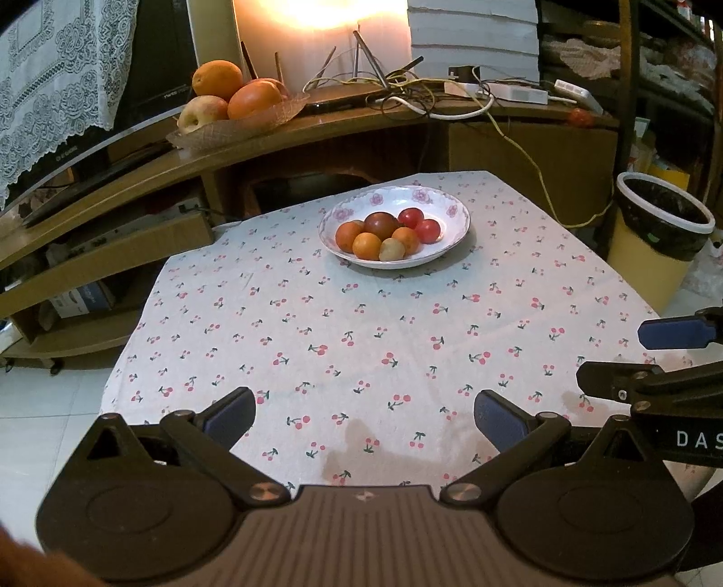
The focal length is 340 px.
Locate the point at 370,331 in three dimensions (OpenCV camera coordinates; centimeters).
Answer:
(0.6, 1.7, 31.8)

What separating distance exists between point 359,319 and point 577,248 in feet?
0.952

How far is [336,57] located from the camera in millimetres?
680

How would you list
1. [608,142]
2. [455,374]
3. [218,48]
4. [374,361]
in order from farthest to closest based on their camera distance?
[608,142]
[218,48]
[374,361]
[455,374]

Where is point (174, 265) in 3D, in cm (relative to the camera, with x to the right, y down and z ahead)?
(-29.6, -7.5, 46.3)

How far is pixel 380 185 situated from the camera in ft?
1.758

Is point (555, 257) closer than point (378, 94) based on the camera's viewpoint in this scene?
Yes

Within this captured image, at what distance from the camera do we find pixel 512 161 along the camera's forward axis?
1.794 ft

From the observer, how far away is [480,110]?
47.2 centimetres

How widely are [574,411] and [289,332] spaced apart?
0.884 ft

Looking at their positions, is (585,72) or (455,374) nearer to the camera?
(455,374)

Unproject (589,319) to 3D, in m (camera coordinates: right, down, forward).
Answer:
(0.222, 0.007, 0.279)

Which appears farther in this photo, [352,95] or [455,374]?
[352,95]

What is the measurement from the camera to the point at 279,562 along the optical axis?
4.1cm

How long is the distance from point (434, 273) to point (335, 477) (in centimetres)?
23.4

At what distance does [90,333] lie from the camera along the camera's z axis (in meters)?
0.593

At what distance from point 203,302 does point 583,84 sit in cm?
95.2

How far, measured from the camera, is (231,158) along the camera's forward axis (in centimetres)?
43.6

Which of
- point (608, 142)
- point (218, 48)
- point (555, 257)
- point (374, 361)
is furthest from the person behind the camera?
point (608, 142)

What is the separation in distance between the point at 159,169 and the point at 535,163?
2.234ft

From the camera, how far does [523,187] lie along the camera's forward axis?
582 mm

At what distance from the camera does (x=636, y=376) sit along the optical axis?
0.108 meters

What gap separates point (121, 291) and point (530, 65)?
125.8 cm
